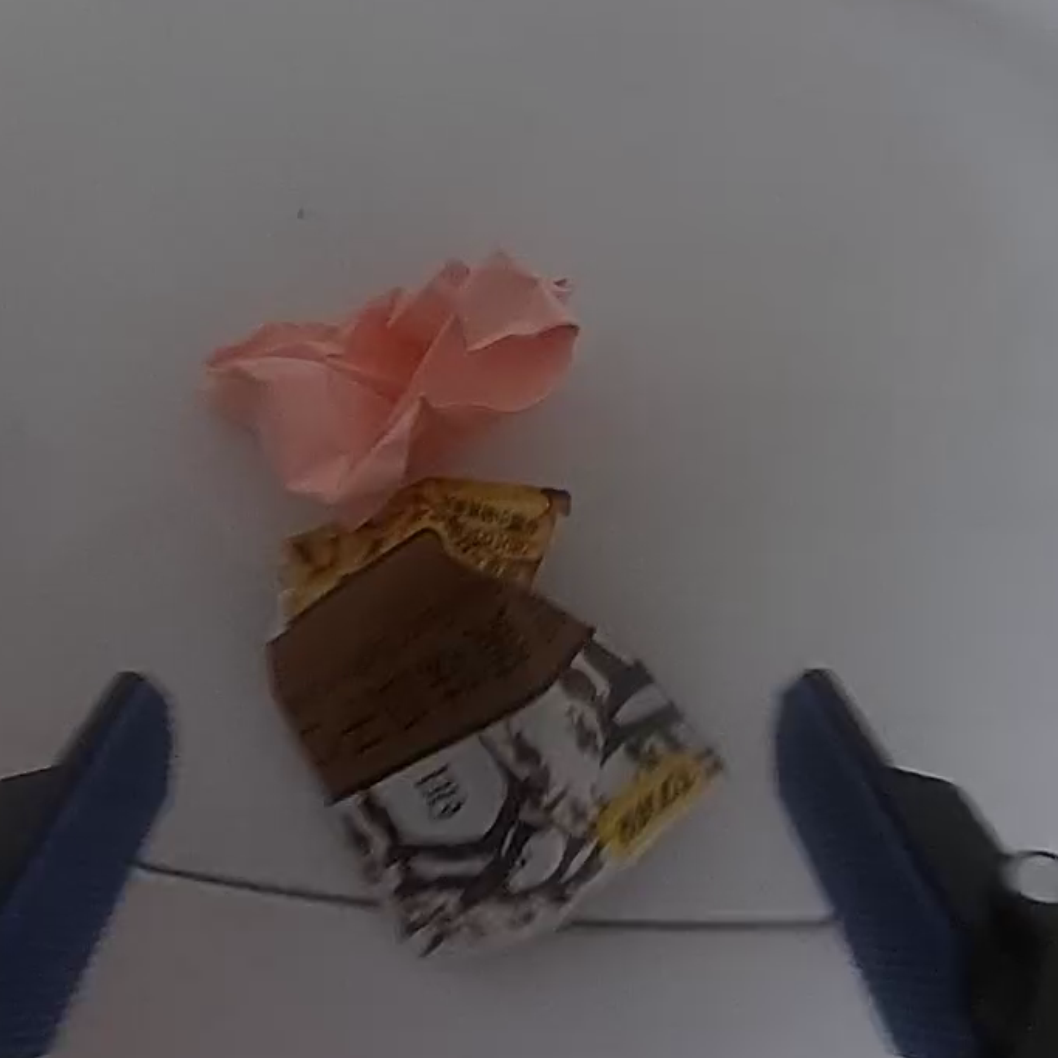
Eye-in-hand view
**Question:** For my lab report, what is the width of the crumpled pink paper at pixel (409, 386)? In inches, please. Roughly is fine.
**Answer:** About 1 inch, judging by the image.

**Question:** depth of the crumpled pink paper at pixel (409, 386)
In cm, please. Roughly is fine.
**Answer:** Roughly 13 centimeters from the viewpoint.

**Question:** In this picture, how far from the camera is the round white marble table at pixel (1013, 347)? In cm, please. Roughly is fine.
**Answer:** 15 centimeters from the camera.

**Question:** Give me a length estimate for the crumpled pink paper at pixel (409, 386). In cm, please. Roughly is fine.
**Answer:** It's 5 centimeters long.

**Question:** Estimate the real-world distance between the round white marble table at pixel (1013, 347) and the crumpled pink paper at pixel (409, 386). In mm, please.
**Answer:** They're about 105 millimeters apart.

